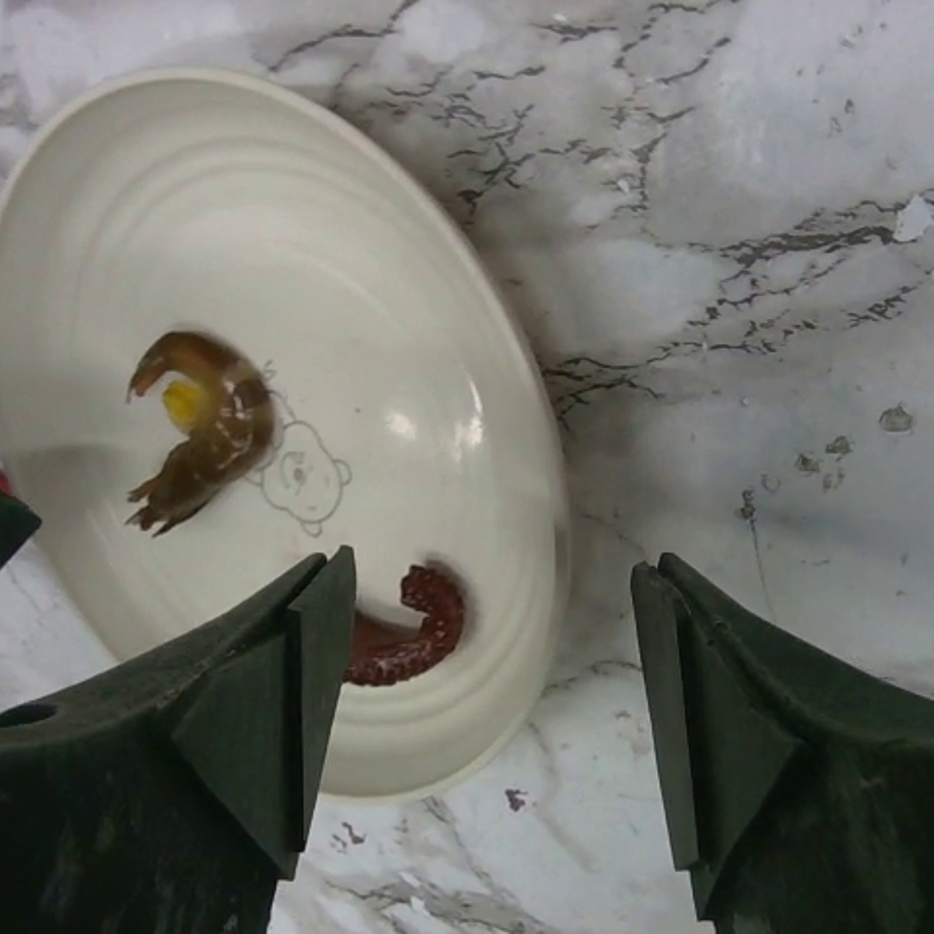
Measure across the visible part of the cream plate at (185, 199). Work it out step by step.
True size ~ 19.0 cm
Opposite edges: (85, 98), (469, 769)
Apparent size = sqrt((469 - 85)**2 + (769 - 98)**2) = 773 px
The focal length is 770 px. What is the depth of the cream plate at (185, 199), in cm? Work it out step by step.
Depth = focal length * true size / apparent size = 770 * 19.0 / 773 = 18.9 cm
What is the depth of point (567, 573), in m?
0.17
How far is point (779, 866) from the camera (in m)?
0.07
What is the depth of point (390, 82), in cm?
17.4
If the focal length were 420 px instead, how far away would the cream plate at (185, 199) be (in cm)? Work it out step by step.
Depth = focal length * true size / apparent size = 420 * 19.0 / 773 = 10.3 cm
